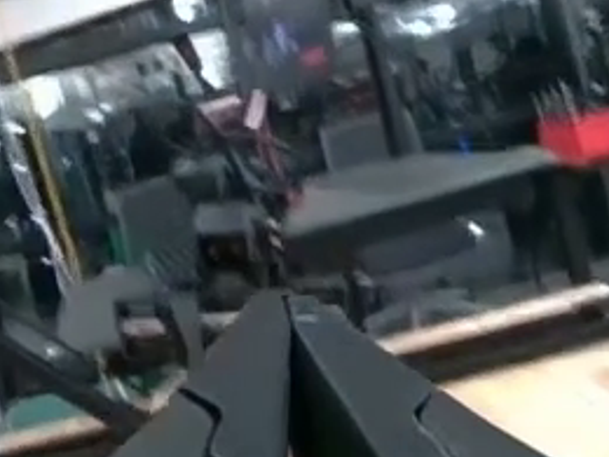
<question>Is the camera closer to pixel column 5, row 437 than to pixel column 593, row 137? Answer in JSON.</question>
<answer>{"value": true}</answer>
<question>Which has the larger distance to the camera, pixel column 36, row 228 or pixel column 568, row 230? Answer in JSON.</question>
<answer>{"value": "pixel column 36, row 228"}</answer>
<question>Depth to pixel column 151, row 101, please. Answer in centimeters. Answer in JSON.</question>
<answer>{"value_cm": 365}</answer>
